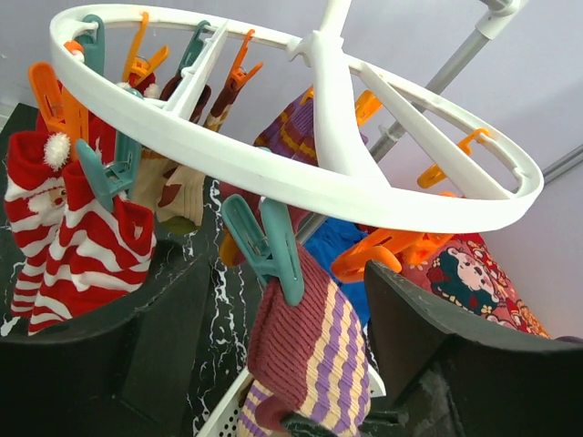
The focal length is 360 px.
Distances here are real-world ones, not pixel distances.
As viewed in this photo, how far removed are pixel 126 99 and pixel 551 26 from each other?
781mm

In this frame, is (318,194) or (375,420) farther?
(375,420)

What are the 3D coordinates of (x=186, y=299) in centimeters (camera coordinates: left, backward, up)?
(3.4, -11.4, -2.5)

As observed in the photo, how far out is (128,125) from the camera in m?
0.13

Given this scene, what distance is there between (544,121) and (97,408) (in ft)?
3.22

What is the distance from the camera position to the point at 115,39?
1.864 ft

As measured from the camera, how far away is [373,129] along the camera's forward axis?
75.3 cm

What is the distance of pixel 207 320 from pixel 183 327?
503 millimetres

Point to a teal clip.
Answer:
[265,247]

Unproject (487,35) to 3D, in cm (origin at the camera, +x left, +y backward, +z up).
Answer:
(-21.1, -38.0, 20.2)

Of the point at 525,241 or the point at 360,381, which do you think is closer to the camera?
the point at 360,381

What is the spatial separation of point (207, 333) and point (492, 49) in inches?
28.16

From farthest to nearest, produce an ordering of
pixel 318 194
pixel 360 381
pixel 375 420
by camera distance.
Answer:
pixel 375 420
pixel 360 381
pixel 318 194

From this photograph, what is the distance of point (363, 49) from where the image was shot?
24.21 inches

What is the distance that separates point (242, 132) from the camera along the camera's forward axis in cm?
74.1

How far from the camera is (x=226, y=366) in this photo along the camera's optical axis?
55.9 cm

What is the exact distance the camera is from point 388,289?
0.12 meters

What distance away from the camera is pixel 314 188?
0.12m
